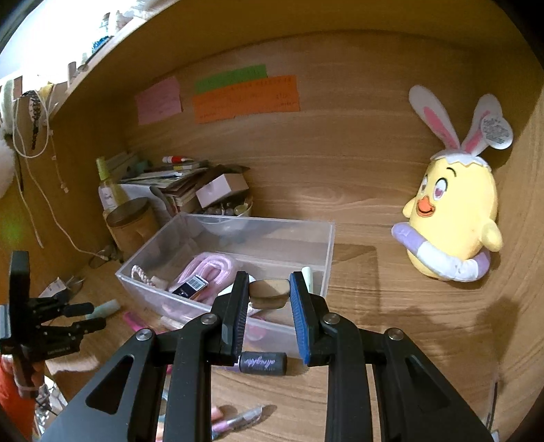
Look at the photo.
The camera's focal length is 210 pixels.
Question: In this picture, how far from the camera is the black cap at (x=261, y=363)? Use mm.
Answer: Close to 168mm.

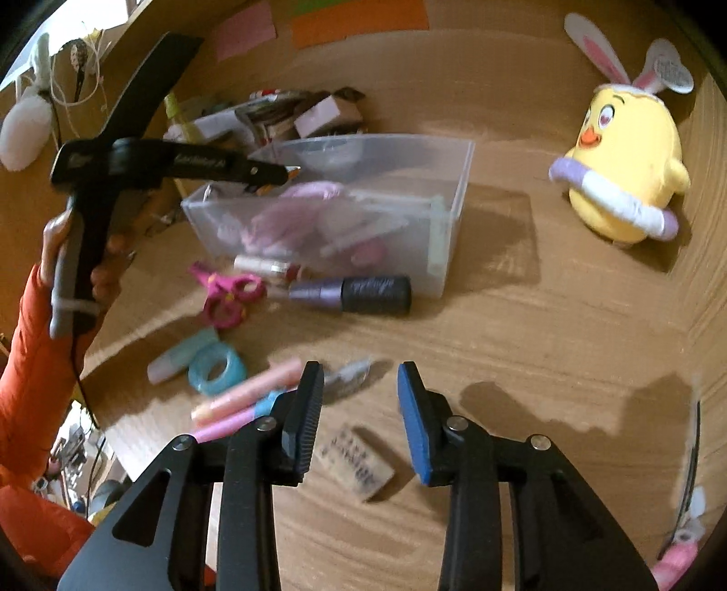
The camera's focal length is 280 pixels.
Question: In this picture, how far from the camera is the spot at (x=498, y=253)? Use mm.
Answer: Close to 221mm.

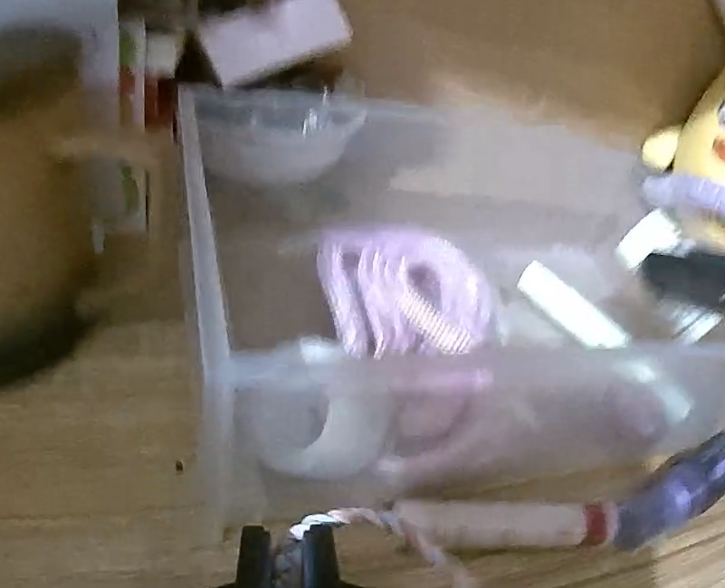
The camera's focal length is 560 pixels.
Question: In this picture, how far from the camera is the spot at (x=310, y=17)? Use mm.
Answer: Close to 256mm.

